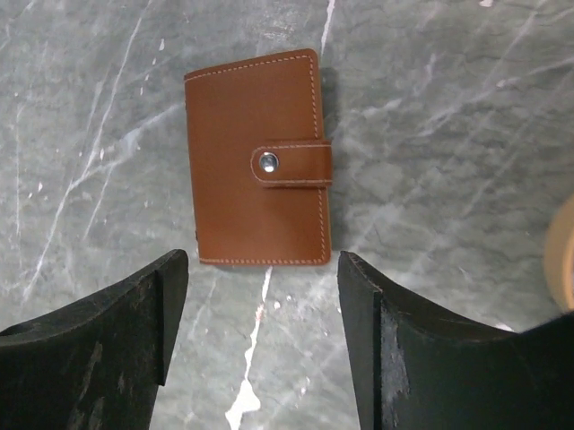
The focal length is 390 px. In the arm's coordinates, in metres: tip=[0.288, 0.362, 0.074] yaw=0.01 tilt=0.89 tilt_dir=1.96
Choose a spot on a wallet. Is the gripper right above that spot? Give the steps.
Wallet: pixel (260, 157)
Spot straight below the gripper: (304, 245)
Offset right in the image ≈ -0.021 m
Offset up in the image ≈ 0.043 m
Image right, in the arm's axes = (cos(yaw), sin(yaw)) = (cos(0.01), sin(0.01)) = (1.000, 0.010)
Image up, in the arm's axes = (-sin(yaw), cos(yaw)) = (-0.010, 1.000)
Move = offset right * image right + offset up * image up = -0.021 * (1.000, 0.010) + 0.043 * (-0.010, 1.000) = (-0.021, 0.043) m
Goal = tip + move = (0.288, 0.362) + (-0.021, 0.043) = (0.267, 0.405) m
Distance to move = sqrt((-0.021)^2 + 0.043^2) = 0.048 m
Lined up (within 0.02 m)? 0.048 >= 0.02, so no
